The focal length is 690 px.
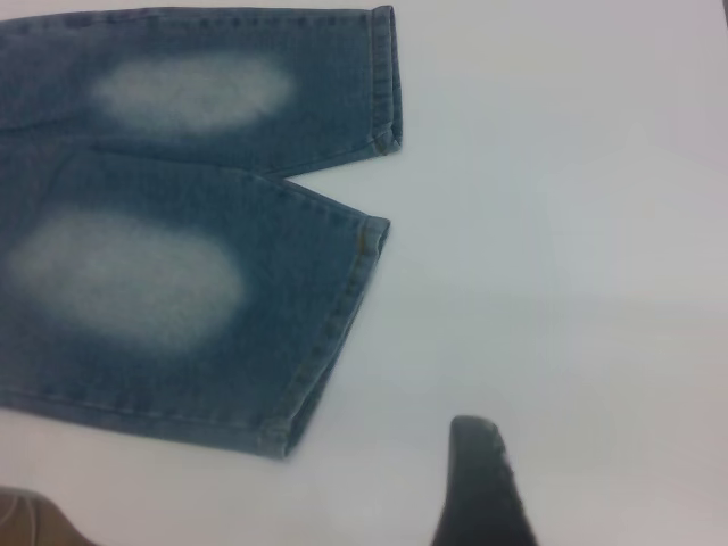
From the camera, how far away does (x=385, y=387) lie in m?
0.437

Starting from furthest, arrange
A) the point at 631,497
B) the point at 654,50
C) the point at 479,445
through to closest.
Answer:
the point at 654,50, the point at 631,497, the point at 479,445

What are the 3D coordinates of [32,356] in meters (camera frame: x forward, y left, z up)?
(0.478, 0.222, -0.053)

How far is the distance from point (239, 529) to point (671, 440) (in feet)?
0.826

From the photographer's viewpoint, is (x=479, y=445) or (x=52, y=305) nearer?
(x=479, y=445)

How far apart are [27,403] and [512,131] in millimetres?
389

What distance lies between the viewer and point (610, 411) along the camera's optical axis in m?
0.412

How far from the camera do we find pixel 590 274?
0.453 meters

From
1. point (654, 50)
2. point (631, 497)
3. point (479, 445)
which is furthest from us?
point (654, 50)

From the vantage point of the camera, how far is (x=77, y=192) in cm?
55.5

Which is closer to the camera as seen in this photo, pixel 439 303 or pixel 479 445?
pixel 479 445

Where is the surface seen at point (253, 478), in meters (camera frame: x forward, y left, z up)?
(0.418, 0.063, -0.120)

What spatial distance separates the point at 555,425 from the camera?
0.414 m

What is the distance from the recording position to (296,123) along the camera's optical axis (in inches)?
21.98

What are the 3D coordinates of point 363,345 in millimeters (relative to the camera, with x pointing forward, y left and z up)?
(453, -4, -44)

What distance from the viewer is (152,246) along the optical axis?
0.522 meters

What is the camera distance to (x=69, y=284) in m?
0.511

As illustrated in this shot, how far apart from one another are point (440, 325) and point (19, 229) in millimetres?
336

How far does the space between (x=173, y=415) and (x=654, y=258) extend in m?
0.326

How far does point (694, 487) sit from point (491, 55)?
35.6 cm

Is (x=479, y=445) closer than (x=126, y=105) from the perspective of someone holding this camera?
Yes

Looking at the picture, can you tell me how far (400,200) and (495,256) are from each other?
3.18 inches

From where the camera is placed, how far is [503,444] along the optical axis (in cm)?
41.1
